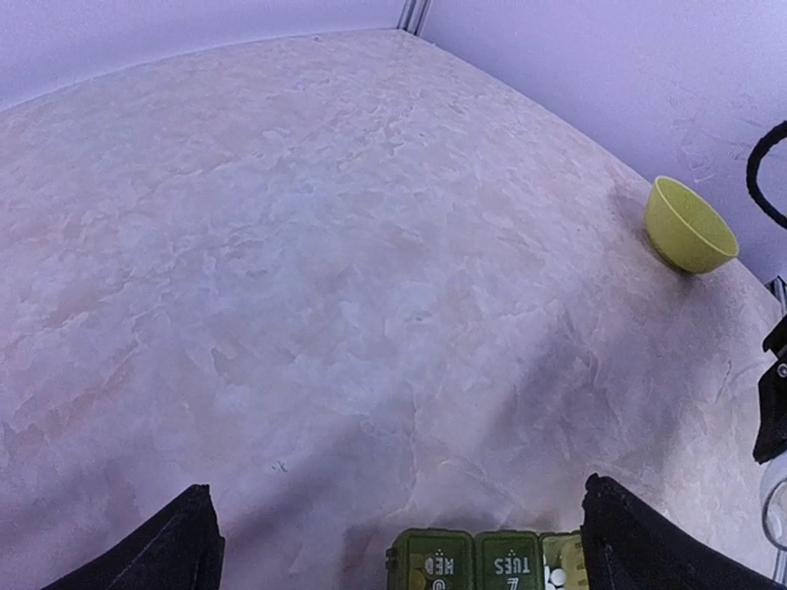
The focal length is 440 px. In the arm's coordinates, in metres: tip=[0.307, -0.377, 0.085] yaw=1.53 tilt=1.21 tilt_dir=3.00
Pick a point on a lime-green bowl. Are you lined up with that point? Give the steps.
Lime-green bowl: pixel (690, 234)
Spot straight below the gripper: (347, 553)
Gap right in the image ~ 0.274 m
Gap up in the image ~ 0.225 m
Image right, in the arm's axes = (cos(yaw), sin(yaw)) = (cos(1.53), sin(1.53)) = (0.041, 0.999)
Image up, in the arm's axes = (-sin(yaw), cos(yaw)) = (-0.999, 0.041)
Move = gap right * image right + gap up * image up = 0.274 * (0.041, 0.999) + 0.225 * (-0.999, 0.041) = (-0.214, 0.283) m
Goal = tip + move = (0.307, -0.377) + (-0.214, 0.283) = (0.093, -0.094) m
Distance to move = sqrt((-0.214)**2 + 0.283**2) = 0.355 m
Lined up (within 0.02 m)? 0.355 >= 0.02, so no
